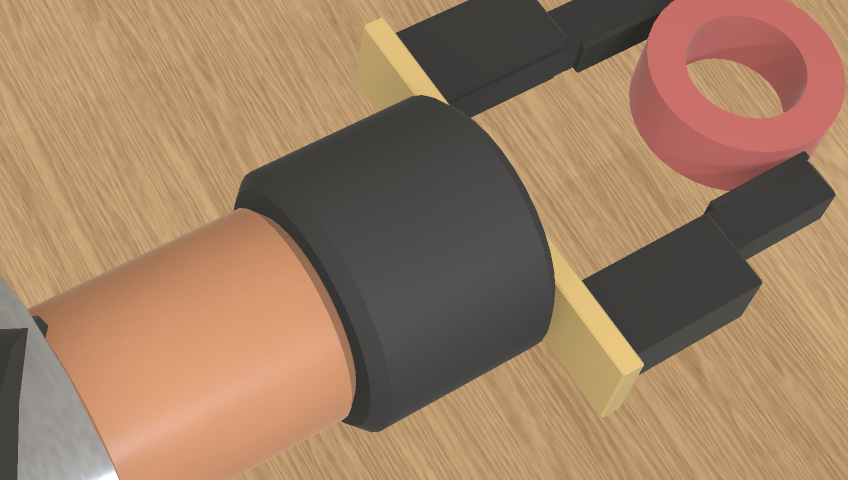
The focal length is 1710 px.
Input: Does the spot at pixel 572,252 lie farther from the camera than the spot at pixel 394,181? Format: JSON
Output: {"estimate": true}
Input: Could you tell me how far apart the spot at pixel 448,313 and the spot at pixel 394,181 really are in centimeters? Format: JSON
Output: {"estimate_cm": 3.1}
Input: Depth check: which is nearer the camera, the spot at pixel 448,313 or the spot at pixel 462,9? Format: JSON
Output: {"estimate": "spot at pixel 448,313"}
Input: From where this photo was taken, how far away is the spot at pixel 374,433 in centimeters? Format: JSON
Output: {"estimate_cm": 149.7}
